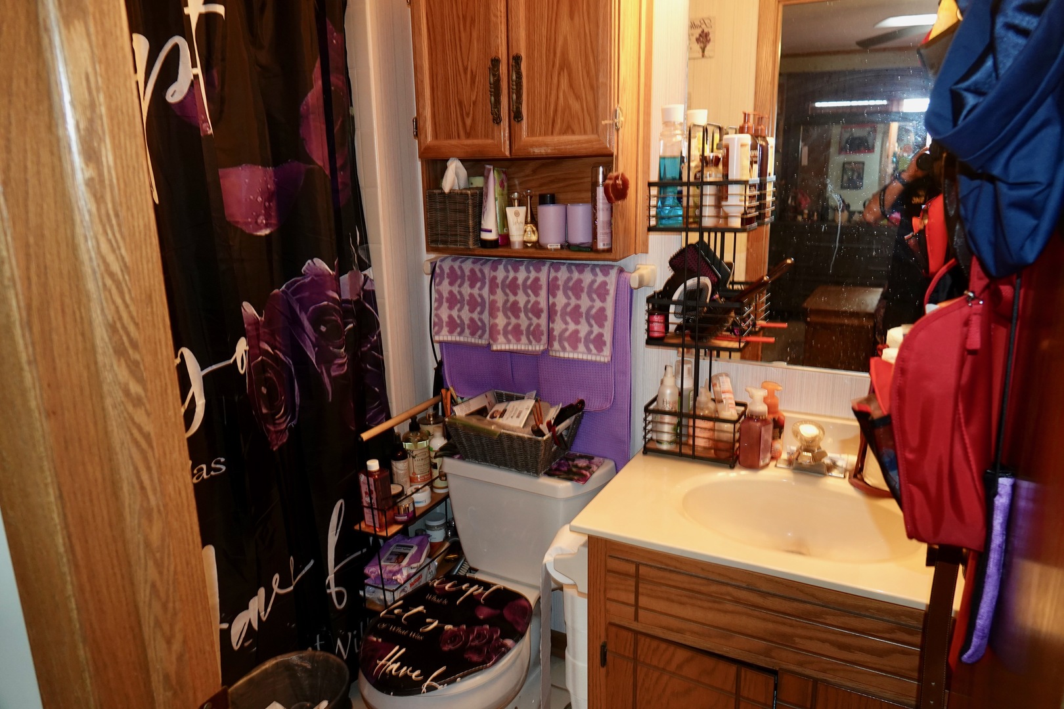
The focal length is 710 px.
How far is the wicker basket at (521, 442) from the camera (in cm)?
188.9
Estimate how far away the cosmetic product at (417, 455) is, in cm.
204.0
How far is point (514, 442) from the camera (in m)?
1.82
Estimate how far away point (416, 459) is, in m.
2.00
